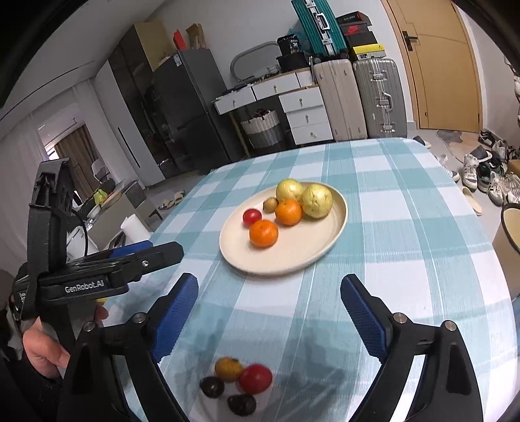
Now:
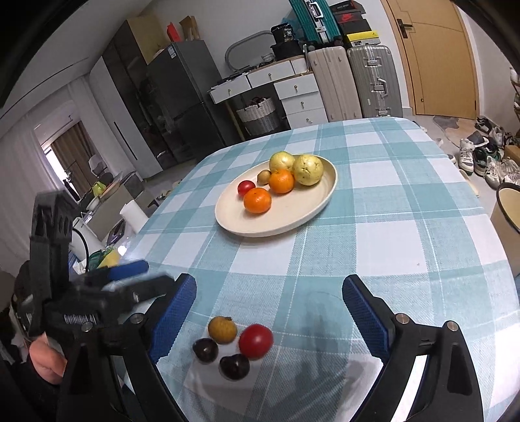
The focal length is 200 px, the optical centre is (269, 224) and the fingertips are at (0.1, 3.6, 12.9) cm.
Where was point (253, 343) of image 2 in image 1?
[254, 380]
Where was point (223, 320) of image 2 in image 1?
[230, 362]
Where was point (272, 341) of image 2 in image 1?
[272, 379]
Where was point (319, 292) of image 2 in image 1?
[325, 334]
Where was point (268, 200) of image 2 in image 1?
[275, 234]
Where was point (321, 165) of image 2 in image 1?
[331, 197]
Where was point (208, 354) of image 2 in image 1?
[214, 391]
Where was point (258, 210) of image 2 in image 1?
[264, 243]
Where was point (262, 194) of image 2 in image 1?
[268, 228]
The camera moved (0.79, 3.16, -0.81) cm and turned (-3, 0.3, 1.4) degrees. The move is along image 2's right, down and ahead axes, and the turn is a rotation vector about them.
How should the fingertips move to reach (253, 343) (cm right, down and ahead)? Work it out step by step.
In image 1: (254, 380)
Lens distortion: too large to triangulate
Depth by eye ≈ 13.7 cm
Right of the camera ≈ -1.3 cm
Down from the camera ≈ 9.3 cm
Offset = (right, down, depth) − fingertips = (-1.3, 9.3, 13.7) − (0.1, 3.6, 12.9) = (-1.4, 5.7, 0.8) cm
Is that point where the fingertips would close? no
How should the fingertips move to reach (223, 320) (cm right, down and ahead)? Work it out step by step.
In image 1: (230, 362)
Lens distortion: too large to triangulate
Depth by eye ≈ 16.1 cm
Right of the camera ≈ -4.1 cm
Down from the camera ≈ 8.6 cm
Offset = (right, down, depth) − fingertips = (-4.1, 8.6, 16.1) − (0.1, 3.6, 12.9) = (-4.2, 5.0, 3.2) cm
Is that point where the fingertips would close? no
